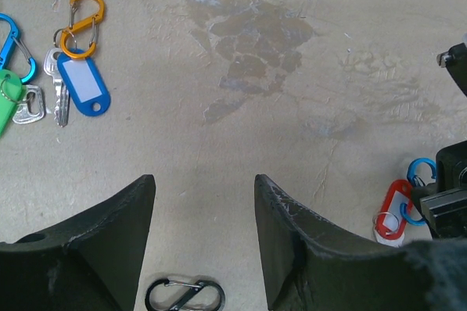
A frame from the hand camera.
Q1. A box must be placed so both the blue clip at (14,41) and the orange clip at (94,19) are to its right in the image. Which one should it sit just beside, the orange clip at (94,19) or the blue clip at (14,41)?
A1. The blue clip.

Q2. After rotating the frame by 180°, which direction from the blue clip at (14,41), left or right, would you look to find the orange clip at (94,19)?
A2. Left.

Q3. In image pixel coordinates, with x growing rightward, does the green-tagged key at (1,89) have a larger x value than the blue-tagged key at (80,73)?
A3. No.

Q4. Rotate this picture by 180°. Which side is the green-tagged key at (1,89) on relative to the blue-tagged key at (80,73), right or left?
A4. Right.

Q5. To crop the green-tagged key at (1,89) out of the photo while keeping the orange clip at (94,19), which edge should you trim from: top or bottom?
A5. Bottom.

